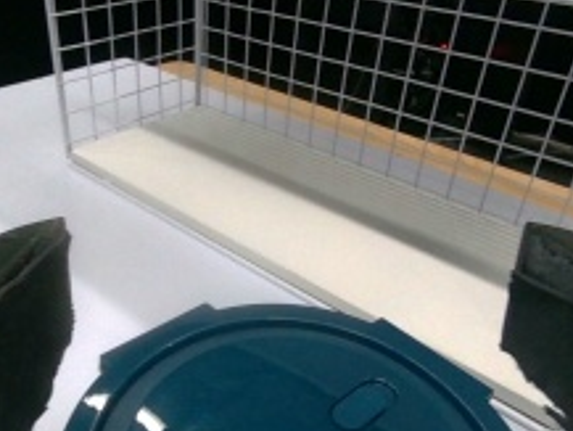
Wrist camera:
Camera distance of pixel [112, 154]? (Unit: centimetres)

46.3 cm

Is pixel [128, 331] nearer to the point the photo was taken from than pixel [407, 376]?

No

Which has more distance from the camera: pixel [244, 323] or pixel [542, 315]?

Pixel [244, 323]

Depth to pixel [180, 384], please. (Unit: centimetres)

19.9 cm

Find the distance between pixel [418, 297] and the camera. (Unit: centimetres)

33.9 cm

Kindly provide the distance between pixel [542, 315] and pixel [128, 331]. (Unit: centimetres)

25.8 cm

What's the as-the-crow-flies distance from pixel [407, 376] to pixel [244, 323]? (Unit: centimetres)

6.4 cm

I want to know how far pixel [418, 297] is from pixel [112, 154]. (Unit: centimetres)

27.0 cm

